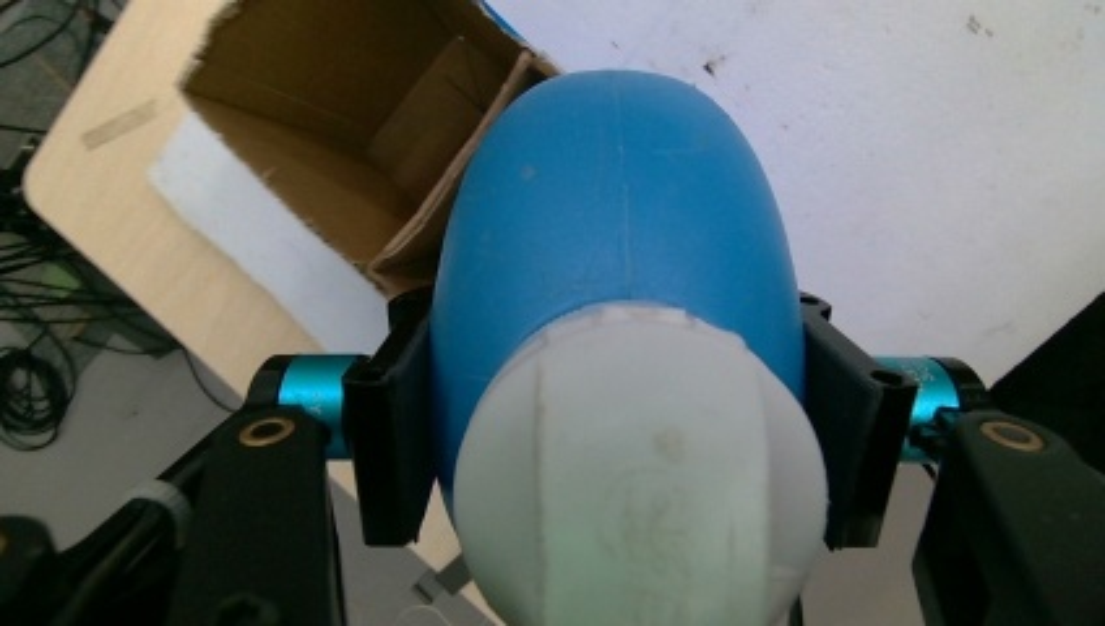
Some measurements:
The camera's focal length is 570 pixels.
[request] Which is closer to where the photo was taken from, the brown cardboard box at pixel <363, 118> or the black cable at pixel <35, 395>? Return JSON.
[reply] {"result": "brown cardboard box"}
